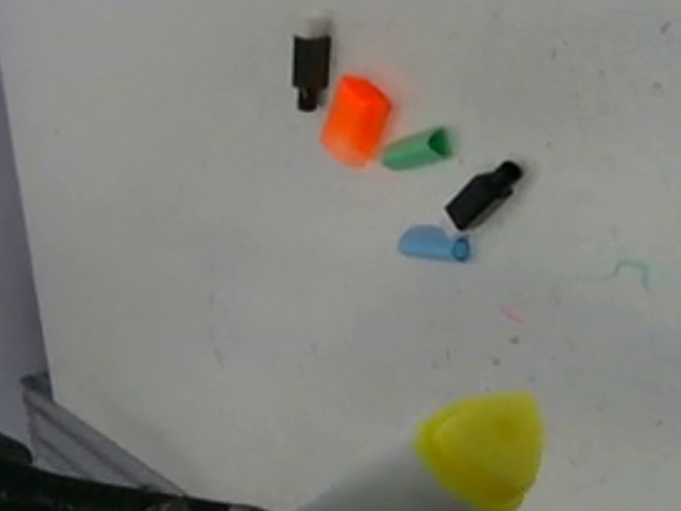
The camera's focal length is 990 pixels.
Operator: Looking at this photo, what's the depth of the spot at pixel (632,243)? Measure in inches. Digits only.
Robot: 13.2
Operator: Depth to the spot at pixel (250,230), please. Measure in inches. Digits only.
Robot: 20.2
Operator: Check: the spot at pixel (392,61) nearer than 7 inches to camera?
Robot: No
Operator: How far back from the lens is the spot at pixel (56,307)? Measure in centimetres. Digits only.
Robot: 74.7
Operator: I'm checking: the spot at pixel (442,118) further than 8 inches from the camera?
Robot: Yes
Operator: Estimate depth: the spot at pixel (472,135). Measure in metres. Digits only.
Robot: 0.380
